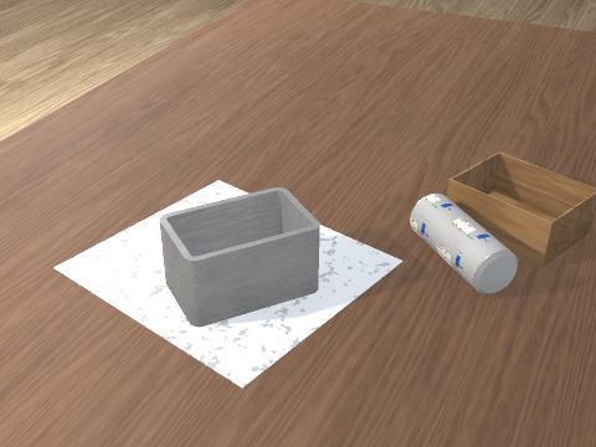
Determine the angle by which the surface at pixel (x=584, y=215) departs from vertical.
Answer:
Approximately 0 deg.
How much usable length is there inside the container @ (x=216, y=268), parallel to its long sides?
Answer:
Approximately 13.0 centimeters.
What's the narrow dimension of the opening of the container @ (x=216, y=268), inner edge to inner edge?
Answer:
Approximately 7.9 centimeters.
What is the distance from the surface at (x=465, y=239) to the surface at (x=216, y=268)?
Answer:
Approximately 26.5 centimeters.
